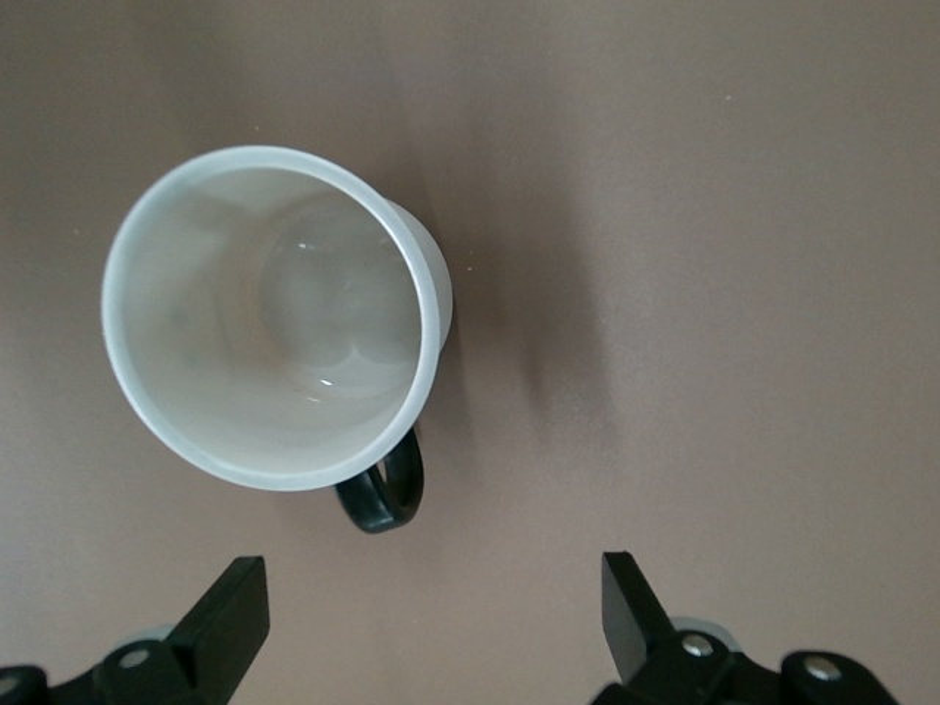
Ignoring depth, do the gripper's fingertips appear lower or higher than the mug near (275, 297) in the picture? lower
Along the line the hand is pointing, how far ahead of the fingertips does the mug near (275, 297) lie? 8.9 cm
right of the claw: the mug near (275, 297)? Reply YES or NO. NO
